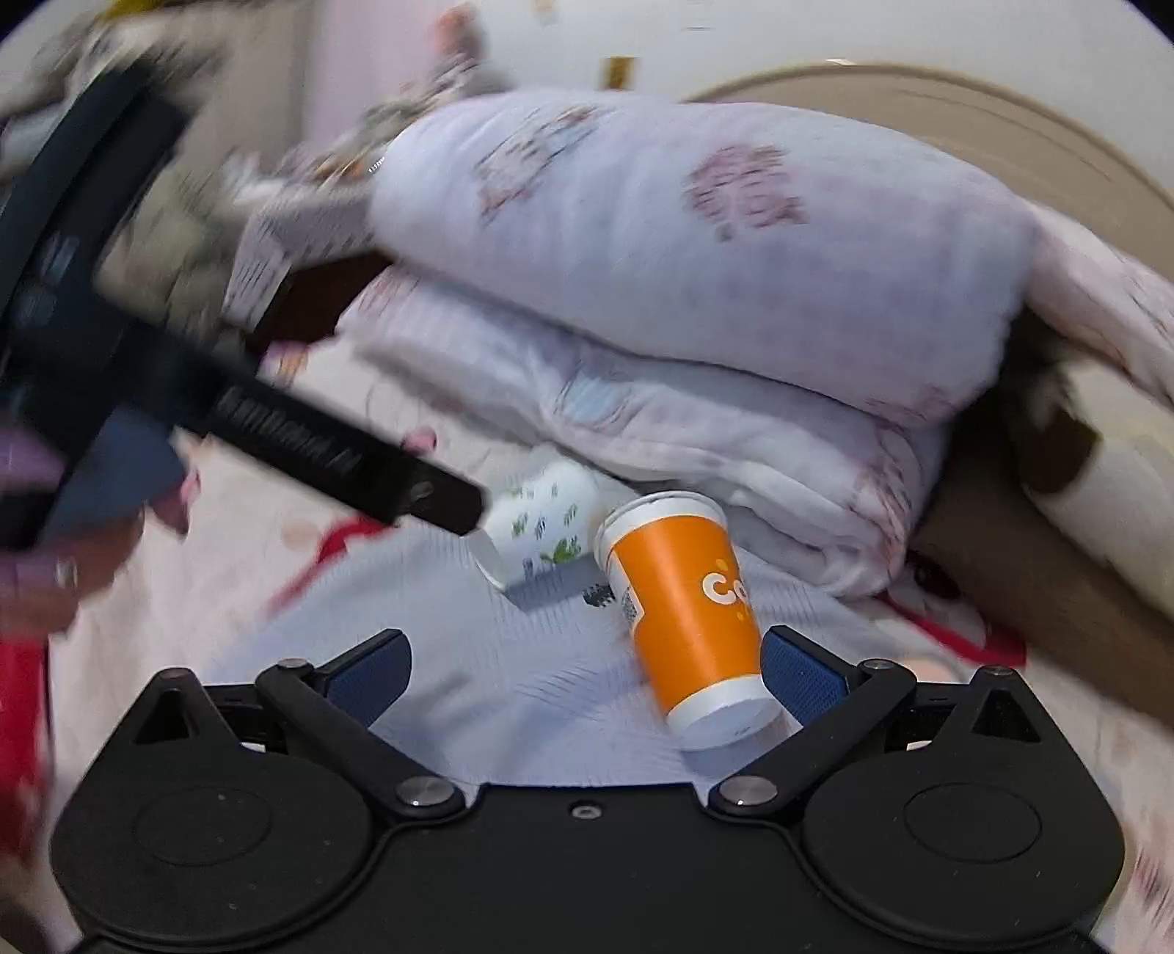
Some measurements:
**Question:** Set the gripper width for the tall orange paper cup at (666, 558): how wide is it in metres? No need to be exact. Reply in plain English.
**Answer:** The real-world width of the tall orange paper cup at (666, 558) is close to 0.07 m.

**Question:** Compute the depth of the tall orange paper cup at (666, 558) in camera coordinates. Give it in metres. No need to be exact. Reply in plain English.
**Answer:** The tall orange paper cup at (666, 558) lies at roughly 0.30 m from the camera.

